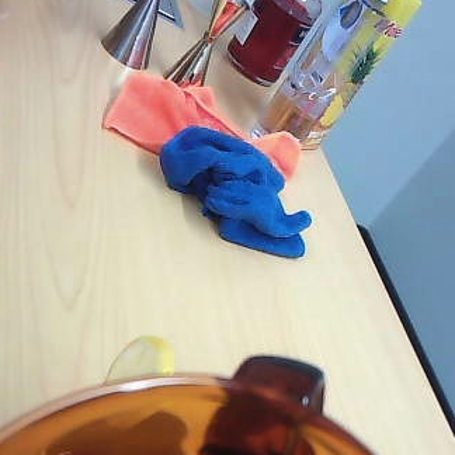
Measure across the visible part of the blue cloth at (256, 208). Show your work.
Physical span ≈ 17.4 cm
Edges: (177, 133), (303, 252)
Span in pixels = √((303 - 177)² + (252 - 133)²) = 173 px
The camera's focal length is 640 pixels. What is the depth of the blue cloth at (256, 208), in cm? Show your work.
Distance = focal length · physical span / span in pixels = 640 · 17.4 / 173 = 64.4 cm
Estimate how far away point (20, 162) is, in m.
0.531
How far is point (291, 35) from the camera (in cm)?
92.0
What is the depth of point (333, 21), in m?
0.772
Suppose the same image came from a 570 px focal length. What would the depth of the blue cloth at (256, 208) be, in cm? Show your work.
Distance = focal length · physical span / span in pixels = 570 · 17.4 / 173 = 57.3 cm
